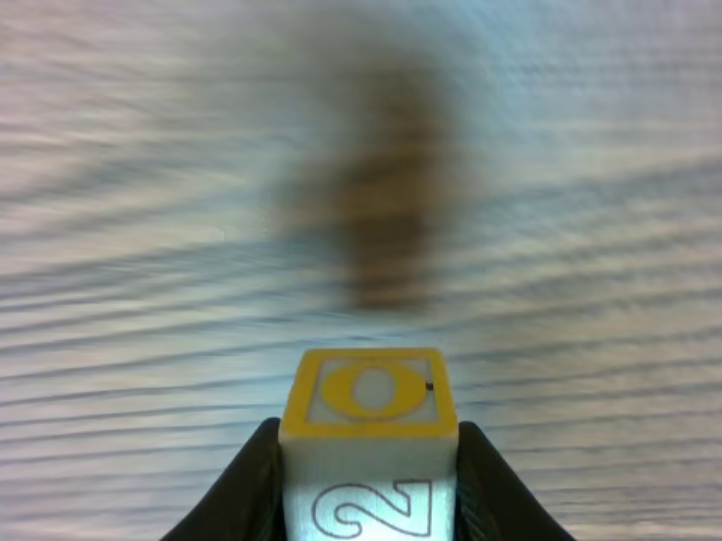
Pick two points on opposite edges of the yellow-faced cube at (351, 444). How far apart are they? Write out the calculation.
Actual span ~ 2.8 cm
Edge pixels: (282, 444), (456, 444)
Span in the image = 456 - 282 = 174 px
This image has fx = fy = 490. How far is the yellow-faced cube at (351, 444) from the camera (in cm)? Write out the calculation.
Distance from the camera = focal length * actual span / span in the image = 490 * 2.8 / 174 = 7.9 cm
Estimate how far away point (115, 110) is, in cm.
11.9
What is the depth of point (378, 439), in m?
0.078
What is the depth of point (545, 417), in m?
0.145
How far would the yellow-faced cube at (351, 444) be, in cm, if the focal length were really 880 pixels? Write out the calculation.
Distance from the camera = focal length * actual span / span in the image = 880 * 2.8 / 174 = 14.2 cm
